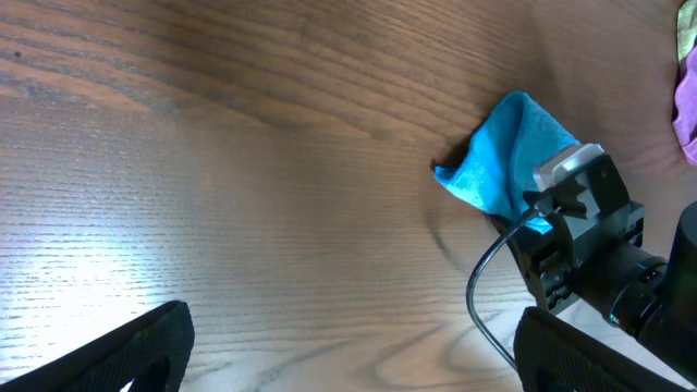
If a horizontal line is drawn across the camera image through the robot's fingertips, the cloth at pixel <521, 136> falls above it.
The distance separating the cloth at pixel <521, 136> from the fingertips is 12.6 in.
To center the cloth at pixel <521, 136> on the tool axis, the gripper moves 6.6 in to the right and 1.1 in down.
